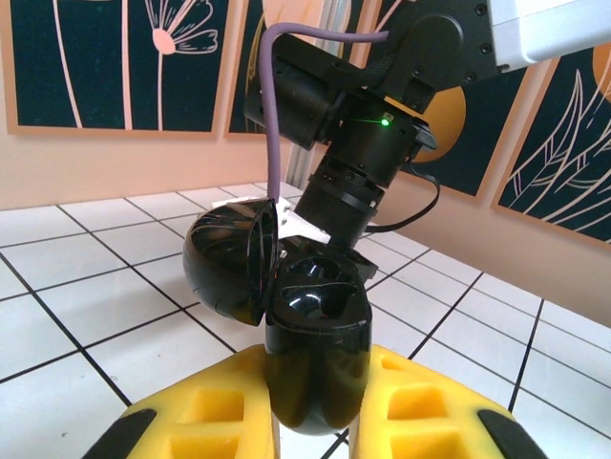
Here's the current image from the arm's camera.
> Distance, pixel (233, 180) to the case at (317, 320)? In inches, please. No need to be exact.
30 inches
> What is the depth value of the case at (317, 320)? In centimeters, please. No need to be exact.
7 centimeters
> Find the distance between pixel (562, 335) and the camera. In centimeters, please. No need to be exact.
52 centimeters
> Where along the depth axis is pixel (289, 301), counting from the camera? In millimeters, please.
73 millimeters
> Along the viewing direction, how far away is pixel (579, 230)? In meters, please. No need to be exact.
0.64 meters
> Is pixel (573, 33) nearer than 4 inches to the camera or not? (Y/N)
N
